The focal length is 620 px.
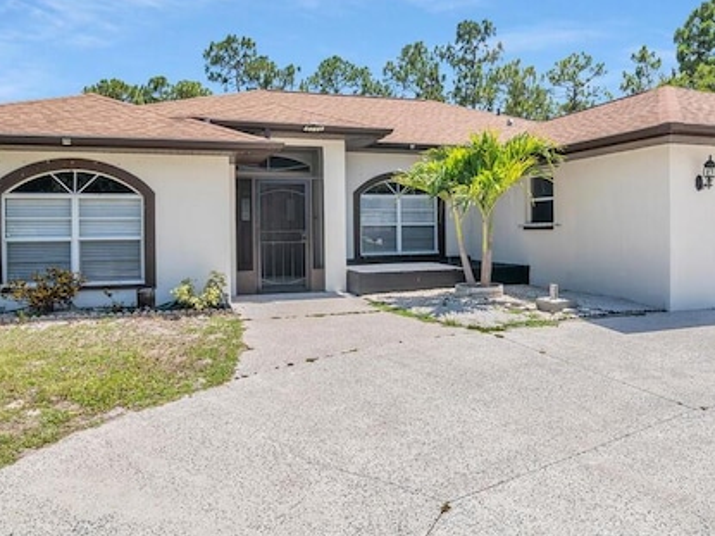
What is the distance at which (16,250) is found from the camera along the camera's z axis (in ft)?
36.4

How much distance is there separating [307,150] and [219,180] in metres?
2.39

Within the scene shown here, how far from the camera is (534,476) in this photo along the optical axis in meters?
4.18

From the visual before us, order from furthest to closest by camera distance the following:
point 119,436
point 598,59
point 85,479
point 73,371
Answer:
1. point 598,59
2. point 73,371
3. point 119,436
4. point 85,479

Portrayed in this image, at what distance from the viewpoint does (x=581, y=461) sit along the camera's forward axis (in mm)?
4419

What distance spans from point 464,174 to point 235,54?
32.2 m

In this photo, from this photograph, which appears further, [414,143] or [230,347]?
[414,143]

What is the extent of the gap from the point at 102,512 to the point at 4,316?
8059 mm

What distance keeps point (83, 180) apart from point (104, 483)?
324 inches

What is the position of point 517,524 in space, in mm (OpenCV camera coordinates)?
(910, 1446, 3549)

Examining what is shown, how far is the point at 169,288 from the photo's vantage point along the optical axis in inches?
457

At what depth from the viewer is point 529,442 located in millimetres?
4814

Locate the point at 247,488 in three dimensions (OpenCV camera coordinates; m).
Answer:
(-0.71, 1.41, 4.11)

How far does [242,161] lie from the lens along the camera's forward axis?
1302 cm

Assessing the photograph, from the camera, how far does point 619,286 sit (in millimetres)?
11976

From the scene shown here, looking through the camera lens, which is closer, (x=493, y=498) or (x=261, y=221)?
(x=493, y=498)

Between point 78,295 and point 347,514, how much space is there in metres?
8.90

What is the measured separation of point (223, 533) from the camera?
3.54 meters

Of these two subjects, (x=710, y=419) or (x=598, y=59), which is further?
(x=598, y=59)

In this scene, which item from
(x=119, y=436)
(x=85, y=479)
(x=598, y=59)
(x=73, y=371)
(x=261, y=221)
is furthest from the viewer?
(x=598, y=59)

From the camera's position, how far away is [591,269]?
12.7 meters

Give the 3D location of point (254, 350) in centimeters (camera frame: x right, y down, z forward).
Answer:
(-130, 104, 800)

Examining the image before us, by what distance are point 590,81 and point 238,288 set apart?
28953 mm
